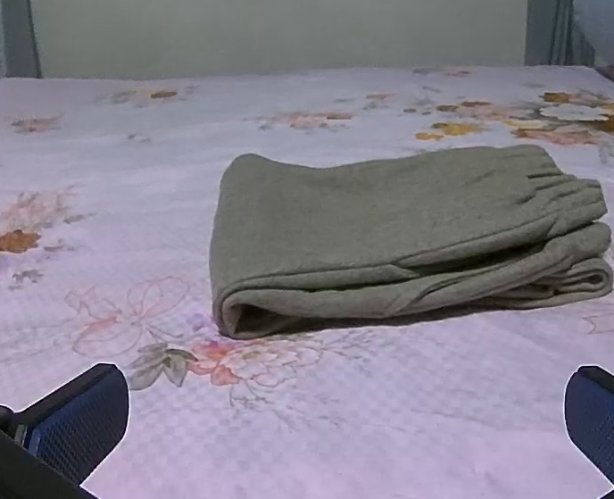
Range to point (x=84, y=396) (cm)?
Roughly 11.9 cm from the viewpoint.
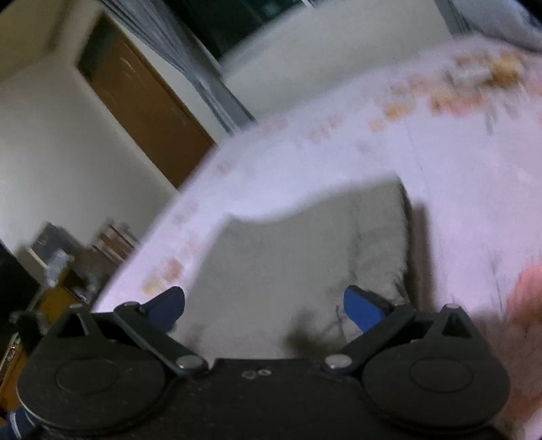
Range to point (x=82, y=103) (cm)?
Roughly 180.7 cm from the viewpoint.
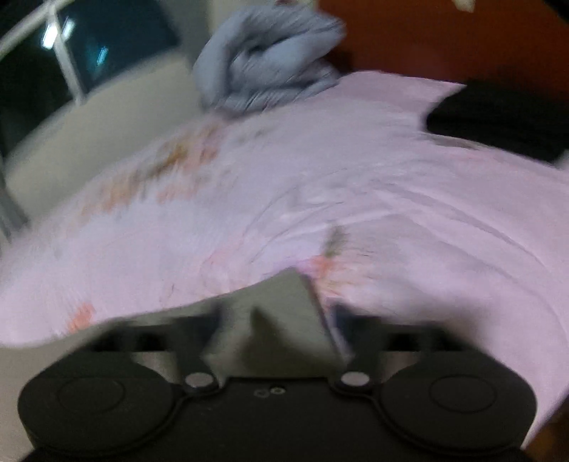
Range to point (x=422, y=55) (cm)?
Roughly 49.9 cm from the viewpoint.
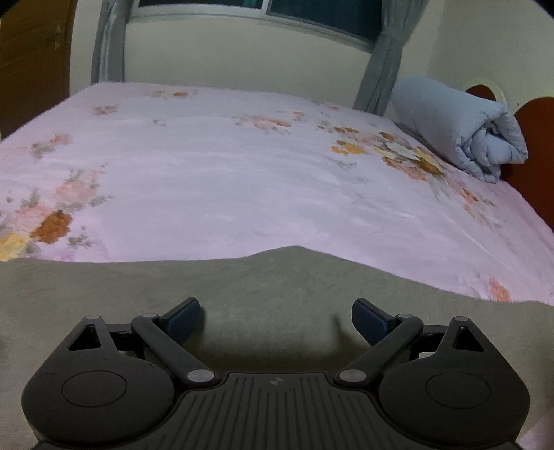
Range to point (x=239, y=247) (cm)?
Roughly 24.9 cm from the viewpoint.
